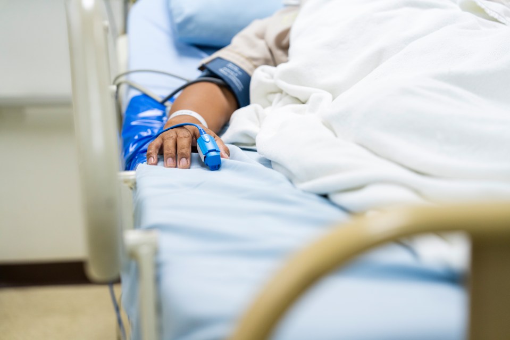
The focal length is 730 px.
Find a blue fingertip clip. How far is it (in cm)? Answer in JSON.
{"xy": [209, 151], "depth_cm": 122.4}
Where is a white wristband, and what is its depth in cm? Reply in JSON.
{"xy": [190, 114], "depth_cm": 139.2}
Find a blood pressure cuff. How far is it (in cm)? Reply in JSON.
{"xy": [230, 78], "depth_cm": 151.9}
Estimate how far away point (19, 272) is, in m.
2.03
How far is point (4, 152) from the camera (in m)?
1.99
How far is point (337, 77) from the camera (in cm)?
131.5
